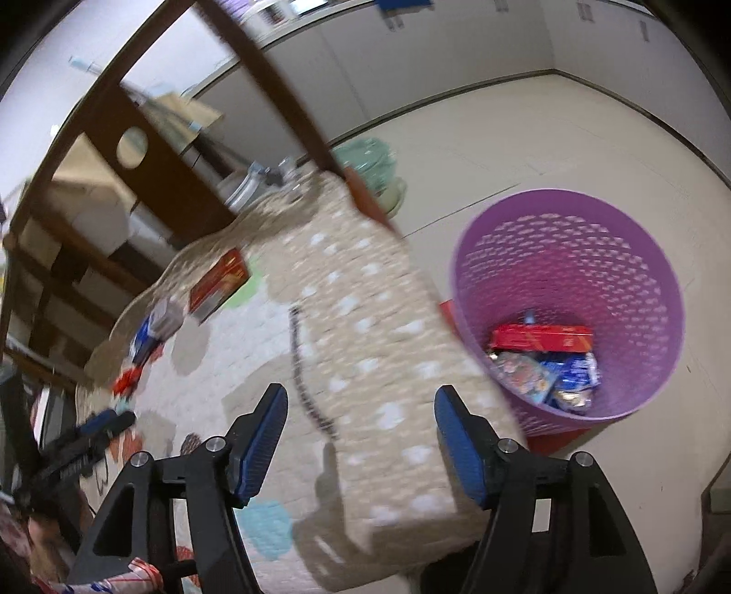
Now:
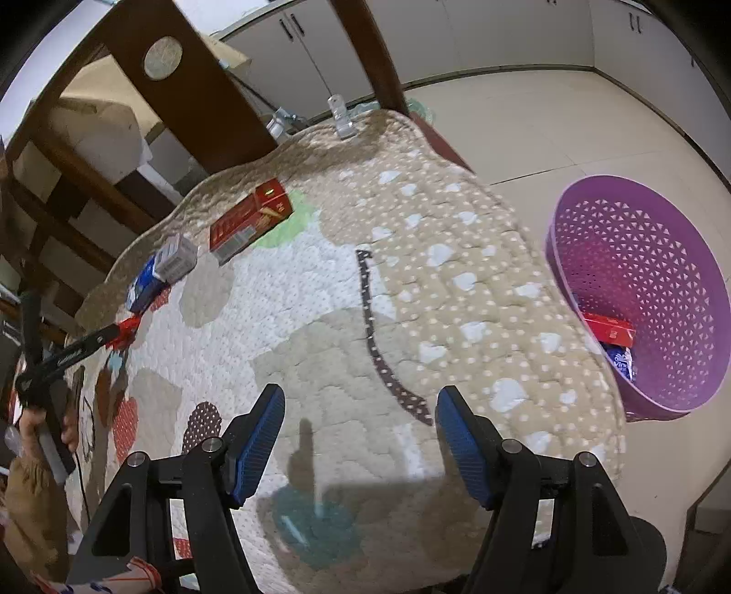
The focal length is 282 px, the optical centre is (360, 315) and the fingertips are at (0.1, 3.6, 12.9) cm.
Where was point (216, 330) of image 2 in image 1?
[198, 376]
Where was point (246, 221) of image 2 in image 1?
[215, 286]
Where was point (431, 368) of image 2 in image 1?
[337, 397]
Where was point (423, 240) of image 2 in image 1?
[337, 293]
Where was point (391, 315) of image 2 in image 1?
[312, 357]
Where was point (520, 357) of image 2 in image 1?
[402, 383]
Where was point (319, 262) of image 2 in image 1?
[266, 319]
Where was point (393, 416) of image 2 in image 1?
[313, 435]
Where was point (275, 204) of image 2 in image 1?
[235, 271]
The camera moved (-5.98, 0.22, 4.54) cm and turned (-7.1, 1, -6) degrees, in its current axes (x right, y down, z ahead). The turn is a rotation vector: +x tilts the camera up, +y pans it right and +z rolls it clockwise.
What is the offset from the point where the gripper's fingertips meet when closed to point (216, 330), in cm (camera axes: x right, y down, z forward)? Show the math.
Same point in image 1: (198, 376)
Lens distortion: too large to triangulate
Estimated depth: about 21.8 cm
Right of the camera: about -12.3 cm
Down from the camera: about 1.2 cm
From the fingertips = (right, down, depth) - fingertips = (-12.3, 1.2, 21.8) - (0.1, 3.6, 12.9) = (-12.4, -2.4, 8.9) cm
Would the fingertips close on that exact spot? no
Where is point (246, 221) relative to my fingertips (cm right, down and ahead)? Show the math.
Same point in image 1: (215, 286)
Lens distortion: too large to triangulate
Estimated depth: about 23.2 cm
Right of the camera: about -10.4 cm
Down from the camera: about -8.6 cm
From the fingertips = (right, down, depth) - fingertips = (-10.4, -8.6, 23.2) - (0.1, 3.6, 12.9) = (-10.5, -12.2, 10.3) cm
Would the fingertips close on that exact spot? no
